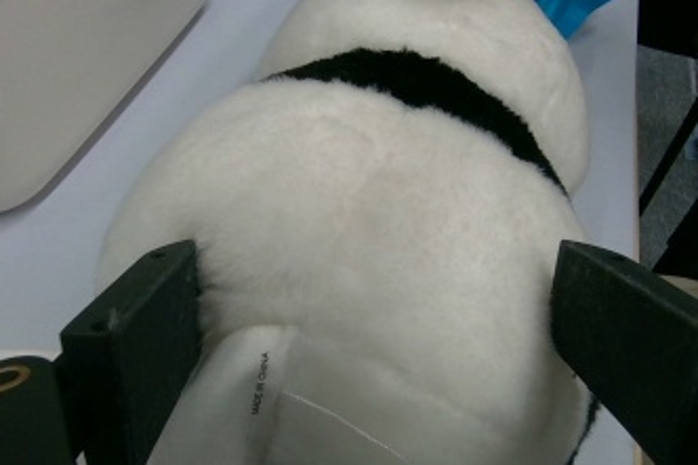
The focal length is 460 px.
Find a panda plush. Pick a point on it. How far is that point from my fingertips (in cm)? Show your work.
Where the fingertips would meet: at (377, 266), depth ≈ 11.4 cm
Panda plush: at (377, 224), depth ≈ 11.2 cm
Forward = object depth − fingertip depth = 11.2 − 11.4 = -0.2 cm
Right of the fingertips ≈ 0.0 cm
Down from the fingertips ≈ -1.0 cm
Total distance = √(forward² + right² + down²) = √((-0.2)² + 0.0² + (-1.0)²) = 1.0 cm
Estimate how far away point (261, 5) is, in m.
0.348
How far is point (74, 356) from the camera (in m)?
0.062
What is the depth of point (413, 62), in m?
0.152
